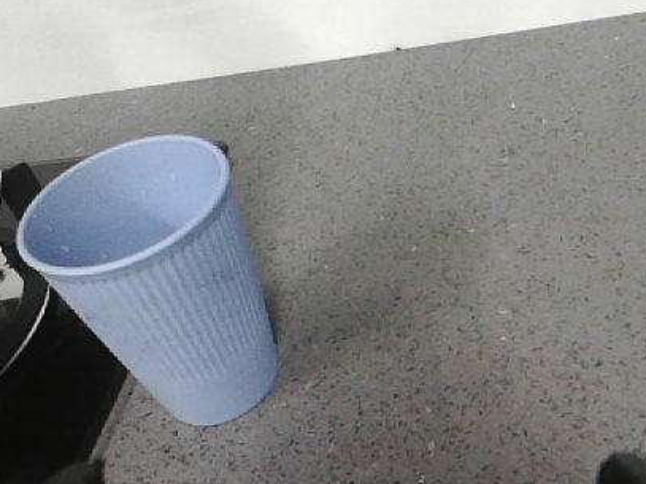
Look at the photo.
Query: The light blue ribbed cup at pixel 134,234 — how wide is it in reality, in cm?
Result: 7.1cm
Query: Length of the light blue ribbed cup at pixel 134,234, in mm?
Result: 119mm
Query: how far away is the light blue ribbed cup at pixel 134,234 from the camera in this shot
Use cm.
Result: 33.7cm
